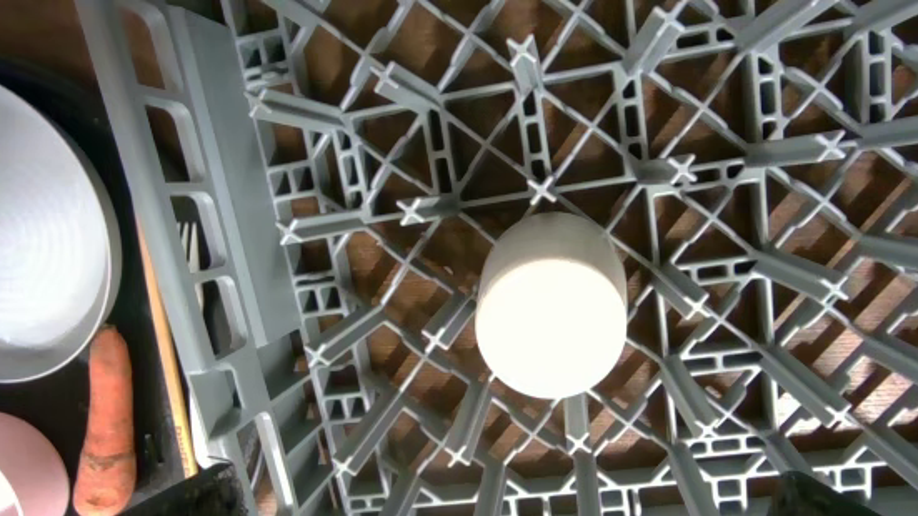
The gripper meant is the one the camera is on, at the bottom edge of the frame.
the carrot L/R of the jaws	left
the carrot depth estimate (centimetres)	34
